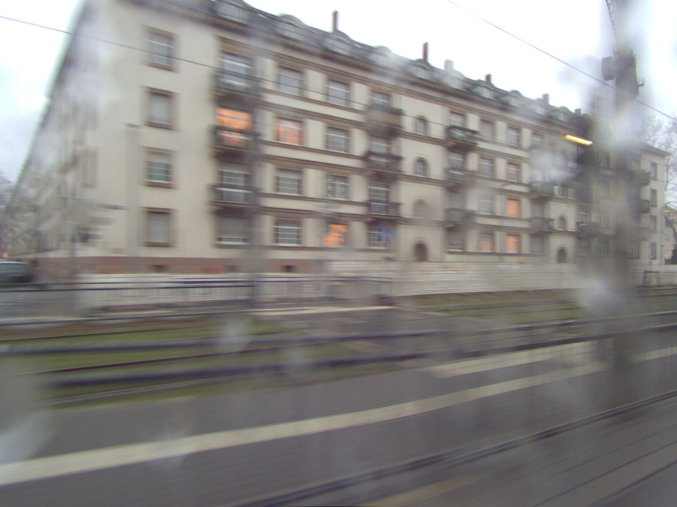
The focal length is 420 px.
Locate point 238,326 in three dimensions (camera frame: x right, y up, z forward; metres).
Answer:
(-2.29, -1.61, 9.54)

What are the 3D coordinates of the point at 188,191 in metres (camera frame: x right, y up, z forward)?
(-8.53, 3.38, 23.70)

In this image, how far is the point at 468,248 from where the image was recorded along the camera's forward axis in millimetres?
35237

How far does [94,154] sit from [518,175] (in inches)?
1348

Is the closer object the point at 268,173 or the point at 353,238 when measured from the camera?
the point at 268,173

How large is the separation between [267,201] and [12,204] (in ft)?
129

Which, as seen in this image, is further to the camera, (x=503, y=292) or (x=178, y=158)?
(x=178, y=158)

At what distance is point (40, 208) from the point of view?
151ft

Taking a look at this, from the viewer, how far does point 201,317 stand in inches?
415

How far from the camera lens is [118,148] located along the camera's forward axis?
21.8 m

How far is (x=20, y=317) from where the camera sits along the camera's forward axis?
865 cm

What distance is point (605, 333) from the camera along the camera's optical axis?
13.1 feet

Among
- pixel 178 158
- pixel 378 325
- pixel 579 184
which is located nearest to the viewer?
pixel 579 184

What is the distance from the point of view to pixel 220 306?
13.0 m

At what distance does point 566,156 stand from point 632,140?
254 centimetres

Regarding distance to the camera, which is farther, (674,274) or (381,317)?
(674,274)

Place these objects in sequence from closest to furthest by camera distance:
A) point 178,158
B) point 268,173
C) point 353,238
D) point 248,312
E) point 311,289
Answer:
point 248,312
point 311,289
point 178,158
point 268,173
point 353,238

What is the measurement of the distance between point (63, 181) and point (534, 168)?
4076cm

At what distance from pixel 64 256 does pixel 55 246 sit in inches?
195

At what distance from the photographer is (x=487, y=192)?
36989mm

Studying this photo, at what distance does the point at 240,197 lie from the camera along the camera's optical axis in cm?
2583

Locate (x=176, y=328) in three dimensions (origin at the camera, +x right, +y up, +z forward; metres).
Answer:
(-3.50, -1.55, 8.96)

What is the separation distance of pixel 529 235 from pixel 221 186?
1163 inches
